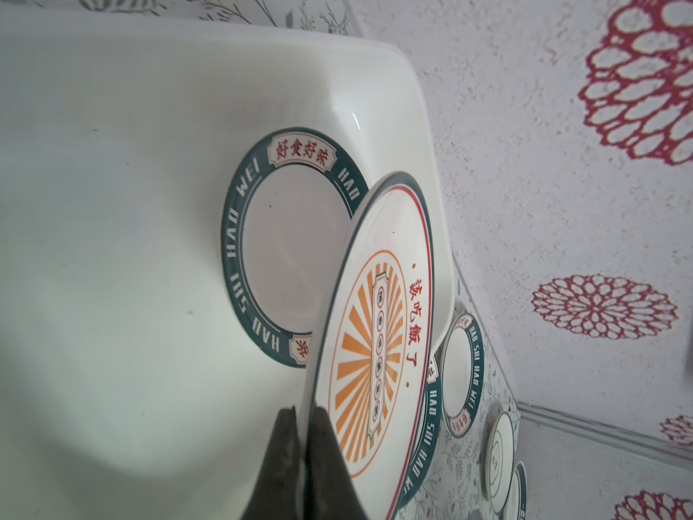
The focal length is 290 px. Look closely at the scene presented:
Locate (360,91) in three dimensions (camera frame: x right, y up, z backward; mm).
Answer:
(9, 134, -250)

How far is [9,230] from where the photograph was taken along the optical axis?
0.107 metres

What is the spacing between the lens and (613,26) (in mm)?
298

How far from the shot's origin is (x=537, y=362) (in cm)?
75.0

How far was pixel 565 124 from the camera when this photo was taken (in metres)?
0.368

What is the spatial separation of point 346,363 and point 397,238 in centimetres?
7.5

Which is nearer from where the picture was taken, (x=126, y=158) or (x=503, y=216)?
(x=126, y=158)

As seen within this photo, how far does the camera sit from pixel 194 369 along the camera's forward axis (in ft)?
0.565

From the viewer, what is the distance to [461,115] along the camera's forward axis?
39.7cm

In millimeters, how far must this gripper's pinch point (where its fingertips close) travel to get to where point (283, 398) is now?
148

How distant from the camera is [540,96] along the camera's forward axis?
354mm

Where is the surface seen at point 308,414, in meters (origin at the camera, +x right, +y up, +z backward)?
(-0.011, -0.041, -0.082)

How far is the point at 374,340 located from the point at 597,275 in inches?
19.74

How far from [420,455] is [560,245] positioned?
35.4 cm

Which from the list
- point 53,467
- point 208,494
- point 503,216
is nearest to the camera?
point 53,467

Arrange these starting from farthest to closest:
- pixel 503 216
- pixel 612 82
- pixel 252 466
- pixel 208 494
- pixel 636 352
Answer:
pixel 636 352
pixel 503 216
pixel 612 82
pixel 252 466
pixel 208 494

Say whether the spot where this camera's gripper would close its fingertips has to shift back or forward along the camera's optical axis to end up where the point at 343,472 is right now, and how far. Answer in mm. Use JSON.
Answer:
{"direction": "back", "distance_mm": 26}

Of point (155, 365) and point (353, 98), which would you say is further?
point (353, 98)

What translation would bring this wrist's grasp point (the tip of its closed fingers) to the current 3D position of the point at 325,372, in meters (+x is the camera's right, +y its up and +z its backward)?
(0.007, 0.009, -0.021)

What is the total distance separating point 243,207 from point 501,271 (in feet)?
1.707

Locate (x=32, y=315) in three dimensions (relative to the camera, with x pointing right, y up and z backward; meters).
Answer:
(-0.145, -0.024, -0.113)

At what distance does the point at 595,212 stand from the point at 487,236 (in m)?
0.132

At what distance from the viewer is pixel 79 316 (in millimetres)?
127

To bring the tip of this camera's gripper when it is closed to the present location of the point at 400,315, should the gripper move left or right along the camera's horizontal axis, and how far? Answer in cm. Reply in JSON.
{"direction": "right", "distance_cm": 4.8}

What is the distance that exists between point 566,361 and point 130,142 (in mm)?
845

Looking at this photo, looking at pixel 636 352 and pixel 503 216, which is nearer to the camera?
pixel 503 216

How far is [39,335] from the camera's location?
0.377ft
